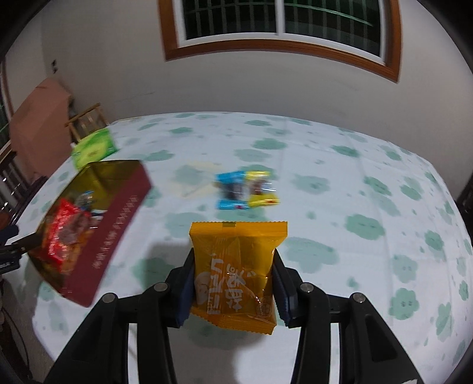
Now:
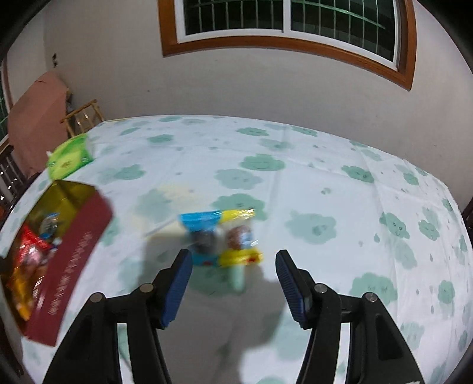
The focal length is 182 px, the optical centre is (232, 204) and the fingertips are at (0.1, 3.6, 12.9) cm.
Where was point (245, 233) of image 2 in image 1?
[265, 183]
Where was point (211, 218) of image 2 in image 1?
[239, 176]
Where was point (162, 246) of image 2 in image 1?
[200, 201]
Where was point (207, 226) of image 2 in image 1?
[237, 180]
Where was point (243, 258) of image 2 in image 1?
[264, 200]
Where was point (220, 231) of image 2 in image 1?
[246, 183]
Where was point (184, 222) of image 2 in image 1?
[219, 179]
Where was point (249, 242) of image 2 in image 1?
[269, 189]
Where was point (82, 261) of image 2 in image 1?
[127, 220]
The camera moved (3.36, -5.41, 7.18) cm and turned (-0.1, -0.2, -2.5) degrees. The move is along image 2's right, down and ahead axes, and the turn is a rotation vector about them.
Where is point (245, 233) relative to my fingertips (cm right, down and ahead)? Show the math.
Same point in image 1: (265, 183)
Lens distortion: small
With the camera's turn undone = (265, 183) rotated by (0.1, 0.2, 2.5) degrees = (267, 184)
Shift in y = 184 - 233 = -49 px
Pixels from centre = 184 - 204 = -20 px
Depth = (focal length * move down - pixels from centre * move ahead) / shift = (182 * (-5.41) - (-20) * 7.18) / (-49) = (-984.62 - (-143.6)) / (-49) = -841.02 / (-49) = 17.2 cm
Right of the camera = (x - centre x) * depth / focal length = (245 - 232) * 17.2 / 182 = 1.2 cm
Down from the camera = (y - centre y) * depth / focal length = (233 - 204) * 17.2 / 182 = 2.7 cm
From the fingertips = (right, down, depth) - fingertips = (1.2, 2.7, 17.2) - (0.1, 3.6, 12.9) = (1.1, -0.9, 4.3) cm
Is that point where the fingertips would close? no
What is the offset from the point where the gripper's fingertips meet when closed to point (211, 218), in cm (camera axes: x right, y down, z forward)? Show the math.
Same point in image 1: (239, 176)
Lens distortion: small
With the camera's turn undone = (239, 176) rotated by (0.1, 0.2, 2.5) degrees = (241, 176)
Shift in y = 176 - 218 = -42 px
Pixels from centre = 176 - 204 = -28 px
Depth = (focal length * move down - pixels from centre * move ahead) / shift = (182 * (-5.41) - (-28) * 7.18) / (-42) = (-984.62 - (-201.04)) / (-42) = -783.58 / (-42) = 18.7 cm
Right of the camera = (x - centre x) * depth / focal length = (211 - 232) * 18.7 / 182 = -2.2 cm
Down from the camera = (y - centre y) * depth / focal length = (218 - 204) * 18.7 / 182 = 1.4 cm
From the fingertips = (right, down, depth) - fingertips = (-2.2, 1.4, 18.7) - (0.1, 3.6, 12.9) = (-2.3, -2.2, 5.8) cm
Is that point where the fingertips would close? no
